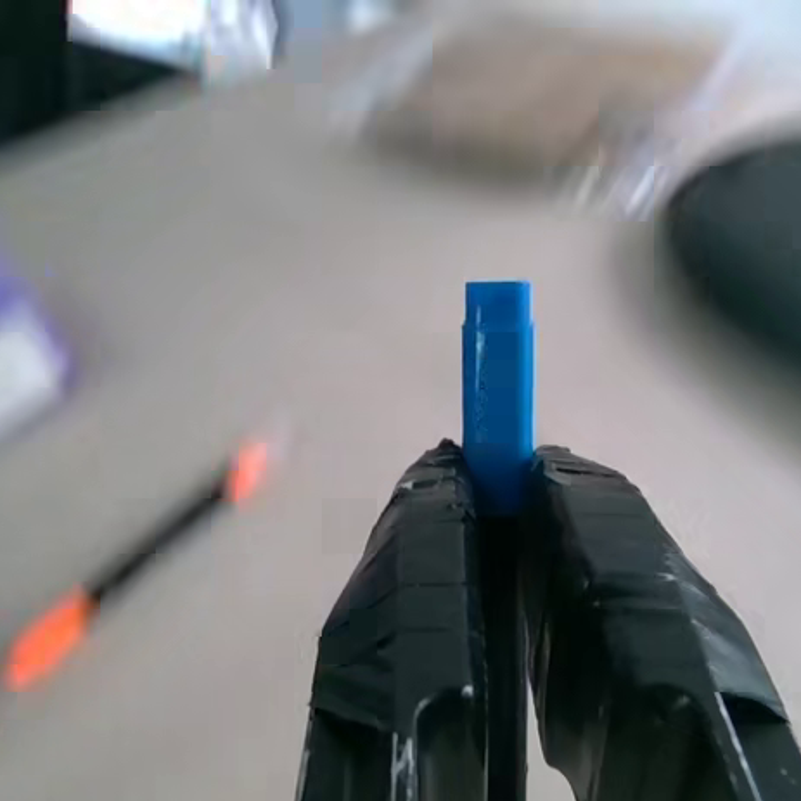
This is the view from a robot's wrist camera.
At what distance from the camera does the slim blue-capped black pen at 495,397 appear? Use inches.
About 3.6 inches

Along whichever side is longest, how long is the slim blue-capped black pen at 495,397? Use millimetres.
About 31 millimetres

